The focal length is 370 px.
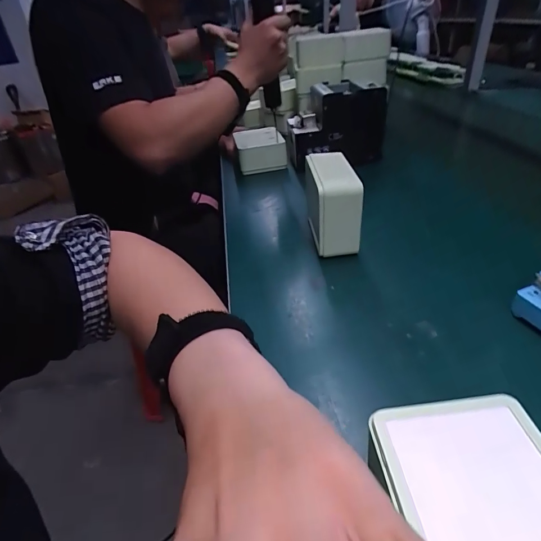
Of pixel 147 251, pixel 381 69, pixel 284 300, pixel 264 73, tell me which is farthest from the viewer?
pixel 381 69

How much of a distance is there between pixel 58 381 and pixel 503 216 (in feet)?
5.523

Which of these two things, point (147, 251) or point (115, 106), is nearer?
point (147, 251)

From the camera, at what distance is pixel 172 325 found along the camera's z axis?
211 millimetres

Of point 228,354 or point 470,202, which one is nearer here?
point 228,354

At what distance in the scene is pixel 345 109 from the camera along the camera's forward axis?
72.2 centimetres

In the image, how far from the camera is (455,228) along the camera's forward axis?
1305mm

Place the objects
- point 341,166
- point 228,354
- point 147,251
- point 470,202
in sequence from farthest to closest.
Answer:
1. point 470,202
2. point 341,166
3. point 147,251
4. point 228,354

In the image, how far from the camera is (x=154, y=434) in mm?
1338

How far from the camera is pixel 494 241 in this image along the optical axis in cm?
133.8

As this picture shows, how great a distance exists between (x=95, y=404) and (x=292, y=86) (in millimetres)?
1246

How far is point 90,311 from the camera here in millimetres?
265

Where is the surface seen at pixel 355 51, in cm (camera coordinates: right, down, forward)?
(20.1, -51.7, 86.7)

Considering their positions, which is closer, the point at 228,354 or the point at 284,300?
the point at 228,354

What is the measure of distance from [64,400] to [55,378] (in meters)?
0.089

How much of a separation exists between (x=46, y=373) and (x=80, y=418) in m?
0.204

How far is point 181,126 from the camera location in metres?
0.610

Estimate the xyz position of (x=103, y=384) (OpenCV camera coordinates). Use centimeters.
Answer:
(-59.8, 41.0, 131.7)

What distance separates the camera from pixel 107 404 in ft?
4.361

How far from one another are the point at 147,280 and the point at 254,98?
0.965 metres

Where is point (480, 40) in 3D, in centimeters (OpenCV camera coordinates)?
(73.5, -80.6, 128.5)

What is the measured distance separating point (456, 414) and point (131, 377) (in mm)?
1273

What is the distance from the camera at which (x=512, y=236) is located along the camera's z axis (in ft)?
4.339
